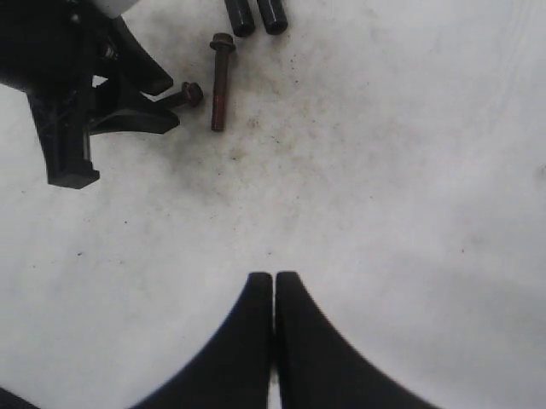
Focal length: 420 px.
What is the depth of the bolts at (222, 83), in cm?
31.4
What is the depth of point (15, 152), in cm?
36.9
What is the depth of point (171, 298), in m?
0.32
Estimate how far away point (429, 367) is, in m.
0.27
